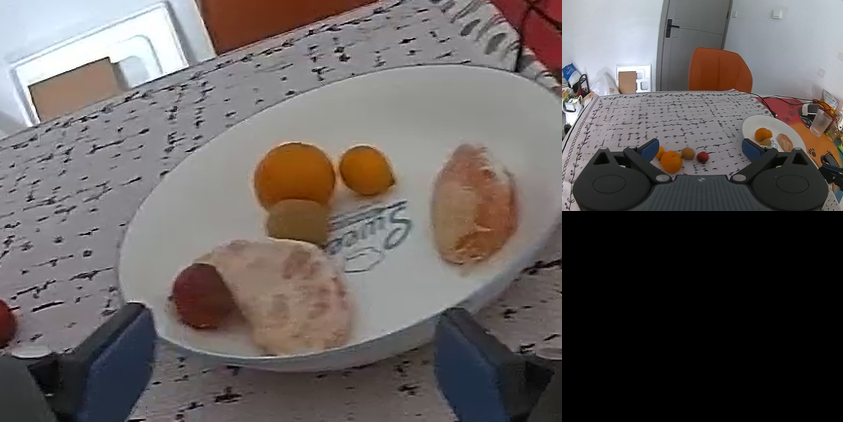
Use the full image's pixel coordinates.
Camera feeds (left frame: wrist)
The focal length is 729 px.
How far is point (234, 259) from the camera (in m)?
0.312
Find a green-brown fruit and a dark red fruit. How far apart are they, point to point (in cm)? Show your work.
Green-brown fruit: at (296, 223), depth ≈ 31.9 cm
Dark red fruit: at (201, 294), depth ≈ 28.5 cm
Difference across the image ≈ 4.6 cm
Depth difference = 31.9 − 28.5 = 3.4 cm
Straight-line distance = √(difference across the image² + depth difference²) = √(4.6² + 3.4²) = 5.7 cm
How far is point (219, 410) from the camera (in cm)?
26.8
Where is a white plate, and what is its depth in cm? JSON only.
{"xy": [483, 108], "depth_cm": 34.3}
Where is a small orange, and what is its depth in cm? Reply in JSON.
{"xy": [364, 170], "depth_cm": 34.6}
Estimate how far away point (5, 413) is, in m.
0.075
